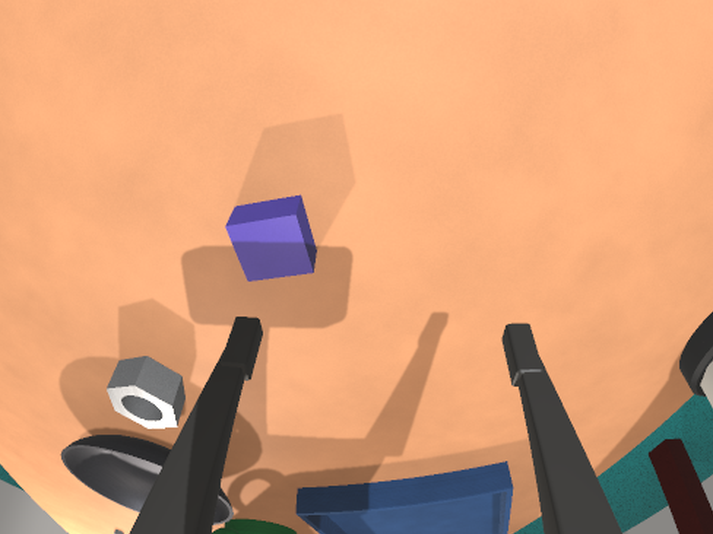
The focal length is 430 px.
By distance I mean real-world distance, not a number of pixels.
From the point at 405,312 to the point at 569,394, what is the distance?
0.127m

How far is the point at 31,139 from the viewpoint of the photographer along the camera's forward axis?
0.132 meters

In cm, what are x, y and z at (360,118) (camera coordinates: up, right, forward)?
(4.7, 0.1, 13.1)

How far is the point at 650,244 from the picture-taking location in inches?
6.25

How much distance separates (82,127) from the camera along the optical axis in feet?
0.430

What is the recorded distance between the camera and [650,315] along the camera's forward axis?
0.613 feet

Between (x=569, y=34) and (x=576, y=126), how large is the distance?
0.033 m

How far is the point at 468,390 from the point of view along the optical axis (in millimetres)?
219

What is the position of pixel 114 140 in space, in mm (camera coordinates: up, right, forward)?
(44, -89, 135)

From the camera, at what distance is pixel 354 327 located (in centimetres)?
18.9

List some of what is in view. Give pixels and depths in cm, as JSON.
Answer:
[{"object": "bowl", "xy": [124, 471], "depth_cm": 29.8}, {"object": "block", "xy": [272, 238], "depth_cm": 14.4}, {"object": "nut", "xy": [151, 387], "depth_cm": 19.8}, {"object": "tray", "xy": [415, 525], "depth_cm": 35.9}]

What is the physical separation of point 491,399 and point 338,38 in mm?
198

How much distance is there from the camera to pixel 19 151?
135 millimetres

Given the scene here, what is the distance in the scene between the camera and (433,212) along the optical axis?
0.152 meters

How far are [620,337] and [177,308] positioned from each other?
0.223 m
